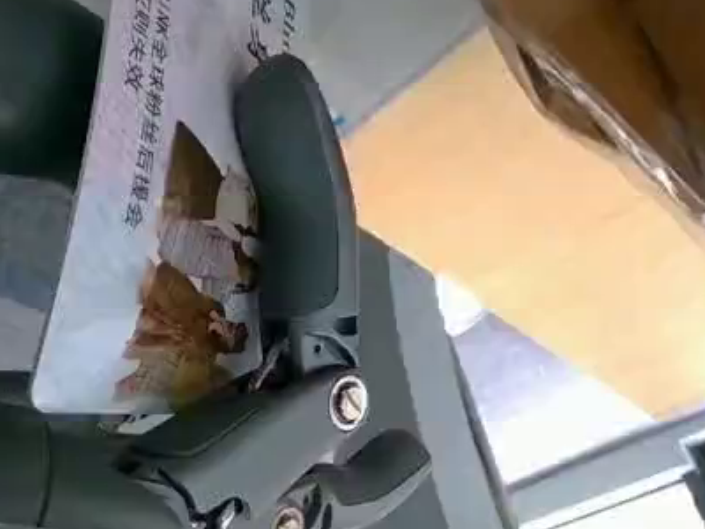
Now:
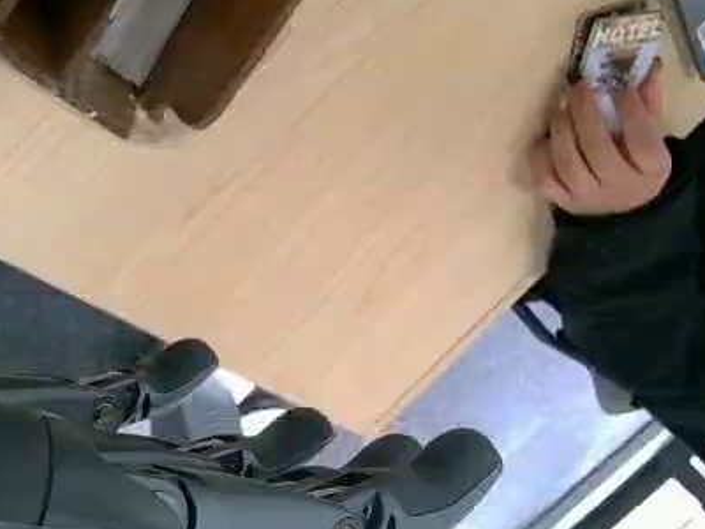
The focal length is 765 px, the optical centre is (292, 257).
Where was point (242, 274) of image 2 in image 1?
[626, 276]
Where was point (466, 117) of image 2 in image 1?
out of view
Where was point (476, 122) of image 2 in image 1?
out of view
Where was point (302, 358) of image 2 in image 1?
[637, 351]
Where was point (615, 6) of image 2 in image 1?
out of view
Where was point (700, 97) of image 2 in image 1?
out of view
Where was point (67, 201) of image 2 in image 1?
[487, 201]
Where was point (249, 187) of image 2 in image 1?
hidden
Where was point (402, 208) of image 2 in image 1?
out of view
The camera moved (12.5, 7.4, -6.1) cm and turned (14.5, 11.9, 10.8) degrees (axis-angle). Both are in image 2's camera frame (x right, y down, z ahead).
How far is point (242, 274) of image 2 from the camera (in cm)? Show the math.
In image 1: (626, 276)
Lens distortion: small
Without the rotation = (626, 276) rotated by (-14.5, -11.9, -10.8) degrees = (473, 420)
Parallax in x = 473 − 242 = 231 px
Pixels from centre = 473 − 292 = 181 px
Depth = (focal length × move right − pixels from centre × move ahead) / parallax = (765 × 12.5 − 181 × (-6.1)) / 231 = (9562.5 − (-1104.1)) / 231 = 10666.6 / 231 = 46.2 cm
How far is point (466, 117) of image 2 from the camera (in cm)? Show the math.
In image 1: out of view, so can't triangulate
Estimated depth ≈ 47.0 cm
